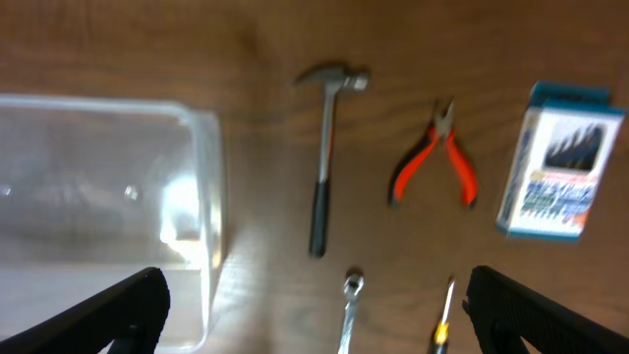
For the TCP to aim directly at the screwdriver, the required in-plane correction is 0.141 m right and 0.239 m down.
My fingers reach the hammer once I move 0.023 m right, 0.033 m up and 0.213 m forward.
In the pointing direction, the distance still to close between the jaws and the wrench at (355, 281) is 0.188 m.
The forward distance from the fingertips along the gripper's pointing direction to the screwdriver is 0.173 m.
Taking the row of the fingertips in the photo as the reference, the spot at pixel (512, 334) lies below it.
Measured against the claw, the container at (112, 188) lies left.
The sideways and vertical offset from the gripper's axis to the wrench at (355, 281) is 0.045 m right and 0.170 m down.
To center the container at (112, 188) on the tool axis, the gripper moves 0.194 m left and 0.067 m down.
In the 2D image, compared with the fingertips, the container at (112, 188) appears higher.
